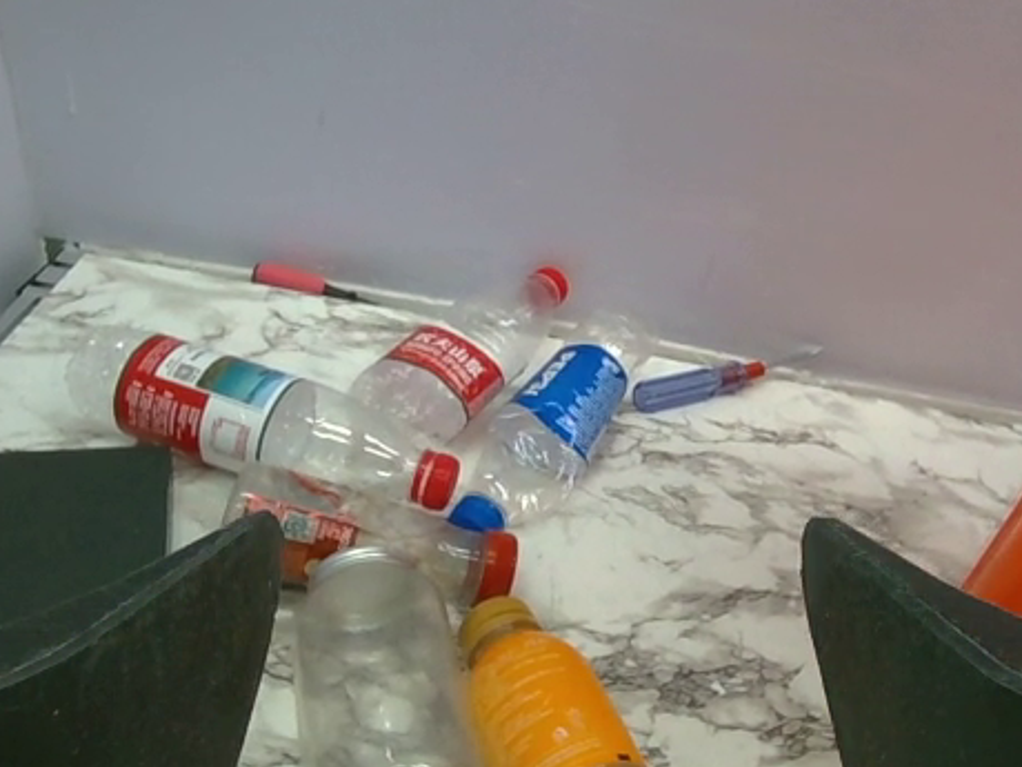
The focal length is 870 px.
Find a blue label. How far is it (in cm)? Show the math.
Location: (576, 394)
Edges: (545, 365), (612, 417)
Apparent size = √((612 - 545)² + (417 - 365)²) = 85 px
Actual size ≈ 5.6 cm
Distance from the camera = focal length · actual size / apparent size = 870 · 5.6 / 85 = 57.3 cm
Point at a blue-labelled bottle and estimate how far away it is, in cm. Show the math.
Location: (545, 432)
Edges: (524, 387), (598, 440)
Apparent size = √((598 - 524)² + (440 - 387)²) = 91 px
Actual size ≈ 5.9 cm
Distance from the camera = focal length · actual size / apparent size = 870 · 5.9 / 91 = 56.4 cm
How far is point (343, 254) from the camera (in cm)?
68.8
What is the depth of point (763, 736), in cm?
45.2
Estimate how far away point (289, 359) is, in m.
0.606
